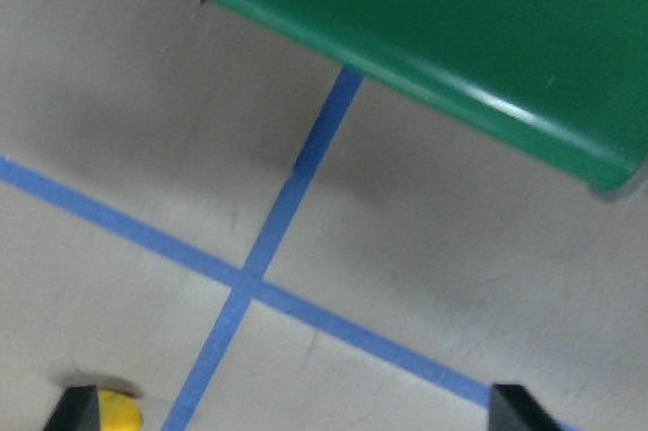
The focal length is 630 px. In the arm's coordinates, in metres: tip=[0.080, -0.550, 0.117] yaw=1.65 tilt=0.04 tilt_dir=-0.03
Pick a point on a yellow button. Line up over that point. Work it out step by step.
Yellow button: pixel (121, 413)
Going straight down, the gripper lands at: (277, 260)
Offset right in the picture ≈ -0.066 m
Offset up in the picture ≈ -0.058 m
Picture right, in the arm's axes = (cos(yaw), sin(yaw)) = (cos(1.65), sin(1.65)) = (-0.079, 0.997)
Picture up, in the arm's axes = (-sin(yaw), cos(yaw)) = (-0.997, -0.079)
Move = offset right × picture right + offset up × picture up = -0.066 × (-0.079, 0.997) + (-0.058) × (-0.997, -0.079) = (0.063, -0.061) m
Target = tip + move = (0.080, -0.550) + (0.063, -0.061) = (0.143, -0.611) m
Length of the move = √(0.063² + (-0.061)²) = 0.088 m
Lined up already (within 0.02 m)? 0.088 ≥ 0.02, so no
